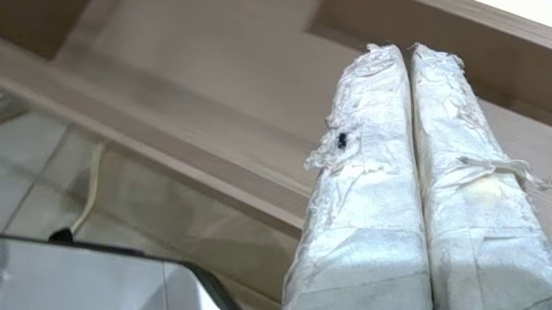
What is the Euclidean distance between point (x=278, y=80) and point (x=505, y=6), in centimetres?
About 20.2 cm
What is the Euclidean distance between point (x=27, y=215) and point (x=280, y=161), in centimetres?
About 43.6 cm
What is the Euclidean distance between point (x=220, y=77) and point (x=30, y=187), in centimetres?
About 39.8 cm
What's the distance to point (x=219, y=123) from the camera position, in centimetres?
About 49.9 cm
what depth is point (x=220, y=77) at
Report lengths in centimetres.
About 50.7 cm
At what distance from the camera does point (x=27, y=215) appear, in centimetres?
About 78.5 cm
